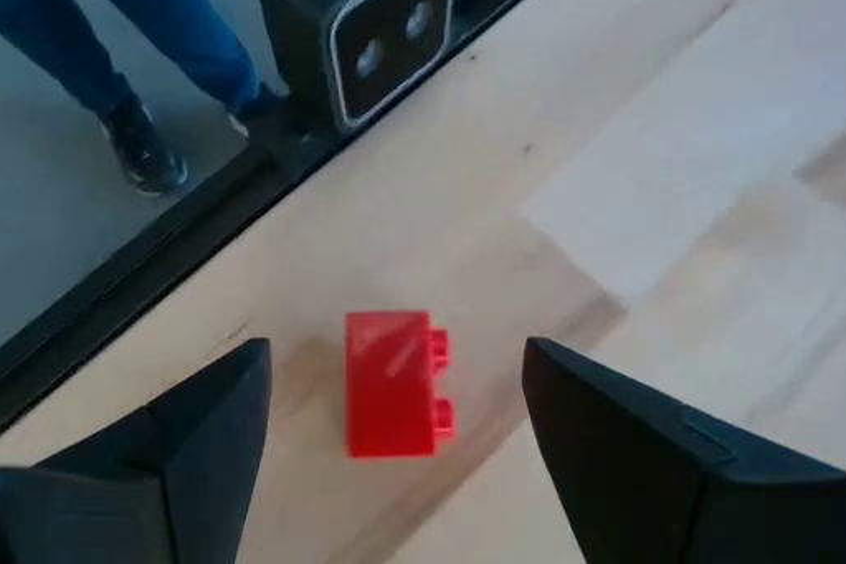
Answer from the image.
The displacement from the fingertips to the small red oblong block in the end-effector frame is 0 cm to the left, 1 cm down and 1 cm forward.
